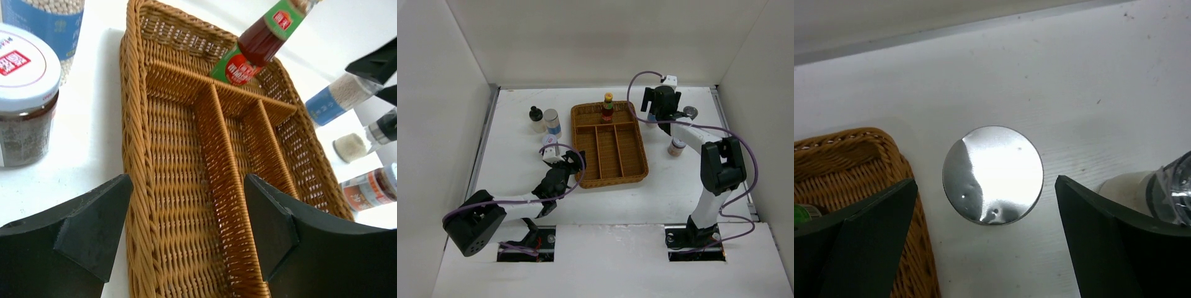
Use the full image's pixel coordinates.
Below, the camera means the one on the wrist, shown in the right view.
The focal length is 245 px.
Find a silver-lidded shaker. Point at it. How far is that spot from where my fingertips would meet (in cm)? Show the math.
Where the fingertips would meet: at (985, 182), depth: about 14.9 cm
Silver-lidded shaker: at (992, 174), depth: about 13.7 cm
Forward = object depth - fingertip depth = 13.7 - 14.9 = -1.2 cm
Right of the fingertips: about 0.5 cm
Down from the fingertips: about -0.6 cm
Straight-line distance = sqrt(forward^2 + right^2 + down^2) = sqrt((-1.2)^2 + 0.5^2 + (-0.6)^2) = 1.4 cm
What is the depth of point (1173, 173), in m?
0.152
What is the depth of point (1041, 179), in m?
0.135
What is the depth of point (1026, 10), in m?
0.348
